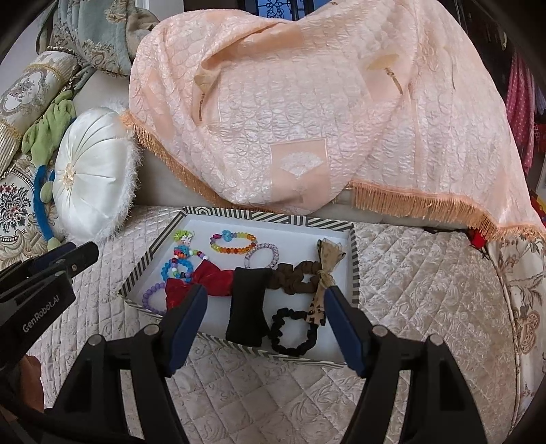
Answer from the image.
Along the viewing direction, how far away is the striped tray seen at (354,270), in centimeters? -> 26.9 cm
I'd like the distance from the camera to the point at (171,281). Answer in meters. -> 0.278 m
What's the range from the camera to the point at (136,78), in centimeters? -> 30.3 cm
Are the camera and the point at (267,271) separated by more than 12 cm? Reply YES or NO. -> YES
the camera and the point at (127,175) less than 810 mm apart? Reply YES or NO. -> YES
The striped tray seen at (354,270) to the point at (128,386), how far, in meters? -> 0.354 m
